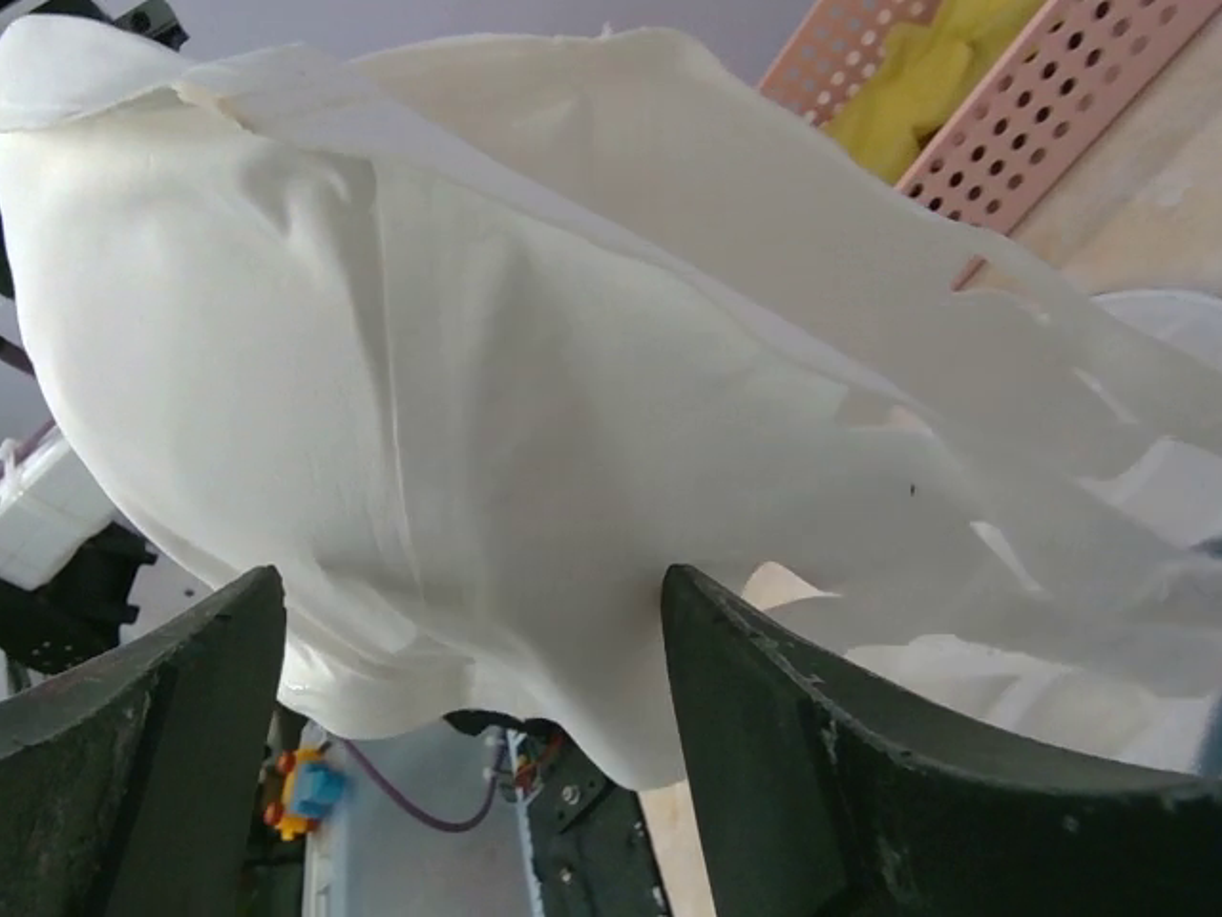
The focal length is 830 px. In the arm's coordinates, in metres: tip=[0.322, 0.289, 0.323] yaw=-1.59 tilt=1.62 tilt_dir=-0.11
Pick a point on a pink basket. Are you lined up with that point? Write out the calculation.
Pink basket: pixel (1095, 46)
Where the gripper would land if it went straight down: (475, 578)
Gap right in the picture ≈ 0.154 m
Gap up in the picture ≈ 0.324 m
Picture right, in the arm's axes = (cos(yaw), sin(yaw)) = (cos(-1.59), sin(-1.59)) = (-0.019, -1.000)
Picture up, in the arm's axes = (-sin(yaw), cos(yaw)) = (1.000, -0.019)
Move = gap right × picture right + gap up × picture up = 0.154 × (-0.019, -1.000) + 0.324 × (1.000, -0.019) = (0.321, -0.160) m
New position = tip + move = (0.322, 0.289) + (0.321, -0.160) = (0.643, 0.129) m
Length of the move = √(0.321² + (-0.160)²) = 0.359 m
Lined up (within 0.02 m)? 0.359 ≥ 0.02, so no
